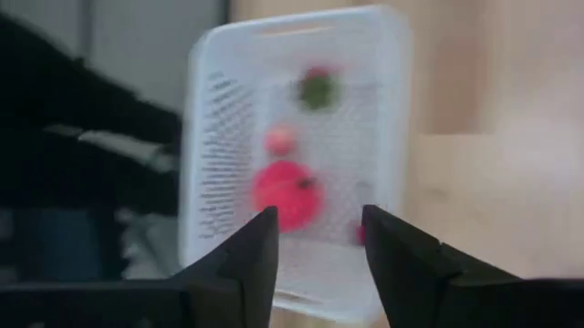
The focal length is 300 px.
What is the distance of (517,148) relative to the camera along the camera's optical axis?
8.74 inches

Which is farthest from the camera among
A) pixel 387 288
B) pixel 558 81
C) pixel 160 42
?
pixel 160 42

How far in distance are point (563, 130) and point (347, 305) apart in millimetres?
218

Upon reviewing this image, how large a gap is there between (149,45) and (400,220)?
1575mm

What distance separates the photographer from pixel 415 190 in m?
0.248

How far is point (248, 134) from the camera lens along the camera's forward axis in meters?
0.290

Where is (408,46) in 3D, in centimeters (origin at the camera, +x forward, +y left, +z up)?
(25.2, -9.9, 10.1)

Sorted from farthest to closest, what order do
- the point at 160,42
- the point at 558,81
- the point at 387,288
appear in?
the point at 160,42
the point at 558,81
the point at 387,288

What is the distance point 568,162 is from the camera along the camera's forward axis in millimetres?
211

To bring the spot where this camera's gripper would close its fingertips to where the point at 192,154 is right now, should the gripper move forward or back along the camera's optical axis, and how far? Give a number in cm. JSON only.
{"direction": "forward", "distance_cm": 11.6}

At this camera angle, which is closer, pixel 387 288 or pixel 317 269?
pixel 387 288

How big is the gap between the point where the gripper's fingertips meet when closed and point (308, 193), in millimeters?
151

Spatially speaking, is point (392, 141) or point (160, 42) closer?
point (392, 141)

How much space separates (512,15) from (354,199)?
0.188 meters

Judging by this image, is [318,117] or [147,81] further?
[147,81]

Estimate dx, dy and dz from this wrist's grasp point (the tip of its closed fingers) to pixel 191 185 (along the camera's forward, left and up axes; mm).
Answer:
(116, 88, 3)

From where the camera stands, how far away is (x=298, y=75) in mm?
281

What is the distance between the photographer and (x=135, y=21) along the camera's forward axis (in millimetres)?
1410

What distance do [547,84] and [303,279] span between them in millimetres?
253

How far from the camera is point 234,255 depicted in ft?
0.224

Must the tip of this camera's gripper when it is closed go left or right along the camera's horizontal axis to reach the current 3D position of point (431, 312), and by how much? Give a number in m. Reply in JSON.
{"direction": "right", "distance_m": 0.019}

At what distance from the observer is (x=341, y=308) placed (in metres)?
0.261

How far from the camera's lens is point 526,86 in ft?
0.724

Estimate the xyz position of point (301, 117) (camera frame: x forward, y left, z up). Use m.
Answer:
(0.281, -0.008, 0.045)

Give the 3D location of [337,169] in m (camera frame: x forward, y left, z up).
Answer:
(0.266, -0.040, -0.004)

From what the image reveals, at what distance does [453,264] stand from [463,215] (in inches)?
7.90

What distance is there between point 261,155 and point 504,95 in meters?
0.210
